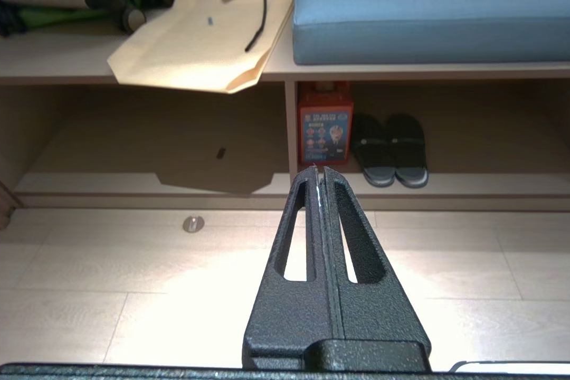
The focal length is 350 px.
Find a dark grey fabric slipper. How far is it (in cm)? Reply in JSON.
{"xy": [369, 135], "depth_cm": 99.0}
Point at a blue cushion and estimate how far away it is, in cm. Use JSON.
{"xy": [348, 30], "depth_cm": 60.6}
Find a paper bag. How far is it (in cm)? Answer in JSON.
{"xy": [183, 53], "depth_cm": 67.6}
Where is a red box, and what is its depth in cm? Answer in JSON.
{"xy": [324, 106], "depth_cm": 83.6}
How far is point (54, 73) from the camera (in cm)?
67.7
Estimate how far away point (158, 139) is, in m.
1.058
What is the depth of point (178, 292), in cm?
82.3
